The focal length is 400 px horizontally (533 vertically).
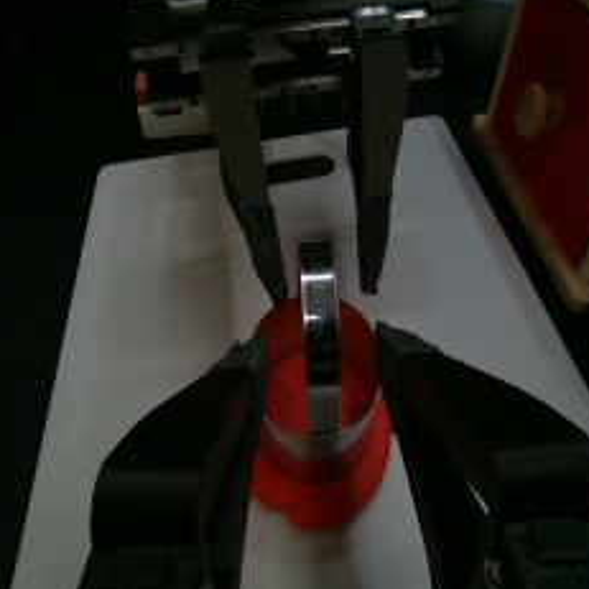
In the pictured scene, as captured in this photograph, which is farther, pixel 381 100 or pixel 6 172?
pixel 6 172

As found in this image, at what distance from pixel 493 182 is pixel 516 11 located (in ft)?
0.258

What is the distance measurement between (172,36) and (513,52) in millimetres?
204

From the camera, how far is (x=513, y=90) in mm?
247

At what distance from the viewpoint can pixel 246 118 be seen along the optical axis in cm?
16.1

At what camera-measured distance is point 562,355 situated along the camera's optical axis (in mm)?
203

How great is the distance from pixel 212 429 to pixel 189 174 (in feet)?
0.734

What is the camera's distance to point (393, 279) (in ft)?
0.756

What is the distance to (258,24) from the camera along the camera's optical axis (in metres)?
0.162

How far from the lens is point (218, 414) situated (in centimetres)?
8.9

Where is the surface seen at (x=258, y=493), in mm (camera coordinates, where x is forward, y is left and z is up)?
(168, 15, -63)

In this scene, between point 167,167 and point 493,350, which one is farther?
point 167,167

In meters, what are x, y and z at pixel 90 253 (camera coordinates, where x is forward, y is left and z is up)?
(0.246, 0.125, 0.019)

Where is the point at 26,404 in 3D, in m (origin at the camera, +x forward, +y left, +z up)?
(0.196, 0.132, -0.041)

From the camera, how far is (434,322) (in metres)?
0.215

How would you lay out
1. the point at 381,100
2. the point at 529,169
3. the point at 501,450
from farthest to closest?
the point at 529,169
the point at 381,100
the point at 501,450

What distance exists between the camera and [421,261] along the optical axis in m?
0.237

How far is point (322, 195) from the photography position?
269mm

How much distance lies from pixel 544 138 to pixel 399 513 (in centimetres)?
17.9

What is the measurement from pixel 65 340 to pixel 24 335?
0.94 inches

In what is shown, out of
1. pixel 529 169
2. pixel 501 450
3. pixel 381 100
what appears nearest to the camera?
pixel 501 450
